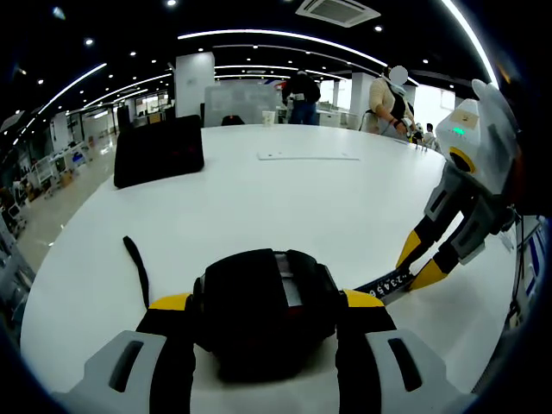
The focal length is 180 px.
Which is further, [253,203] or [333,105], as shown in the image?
[333,105]

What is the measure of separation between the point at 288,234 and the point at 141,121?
6.019 meters

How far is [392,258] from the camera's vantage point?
7.38 inches

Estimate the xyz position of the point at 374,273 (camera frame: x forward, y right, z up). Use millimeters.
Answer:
(171, 114, -71)

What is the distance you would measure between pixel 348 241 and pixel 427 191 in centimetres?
36.7

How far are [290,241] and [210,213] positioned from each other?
0.394 ft

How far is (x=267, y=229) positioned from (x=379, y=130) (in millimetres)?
1465

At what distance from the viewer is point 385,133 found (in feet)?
3.845

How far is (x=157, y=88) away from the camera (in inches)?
152.93

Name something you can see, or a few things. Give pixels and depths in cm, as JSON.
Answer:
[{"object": "table", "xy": [250, 203], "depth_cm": 27.8}, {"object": "black tape measure case", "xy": [266, 303], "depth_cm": 7.1}]

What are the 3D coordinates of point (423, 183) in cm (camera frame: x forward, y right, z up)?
(40.3, 44.9, 7.9)

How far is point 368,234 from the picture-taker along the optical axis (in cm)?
22.6

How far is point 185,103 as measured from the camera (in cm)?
351.7

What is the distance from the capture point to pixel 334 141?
0.680 meters

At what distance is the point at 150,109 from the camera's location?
4.005 m

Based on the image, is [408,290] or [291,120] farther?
[291,120]

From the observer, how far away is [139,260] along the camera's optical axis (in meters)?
0.165
